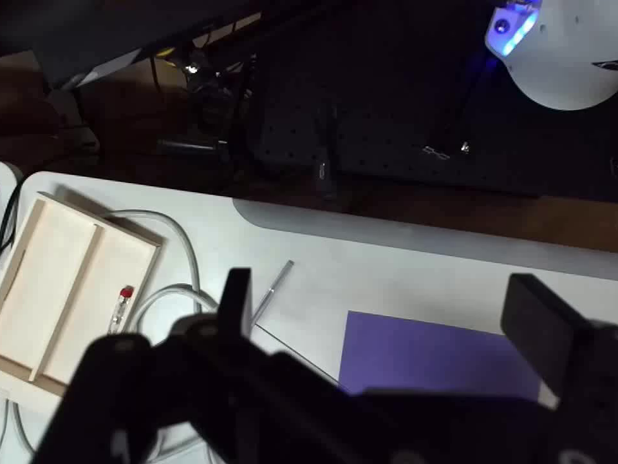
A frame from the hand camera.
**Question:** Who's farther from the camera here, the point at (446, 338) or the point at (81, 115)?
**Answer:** The point at (81, 115).

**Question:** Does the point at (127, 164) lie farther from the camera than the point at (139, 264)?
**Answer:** Yes.

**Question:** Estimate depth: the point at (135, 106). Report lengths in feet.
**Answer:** 4.8 ft.

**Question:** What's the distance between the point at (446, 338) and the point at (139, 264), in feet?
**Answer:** 1.4 ft.

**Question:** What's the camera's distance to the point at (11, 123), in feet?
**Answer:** 4.0 ft.

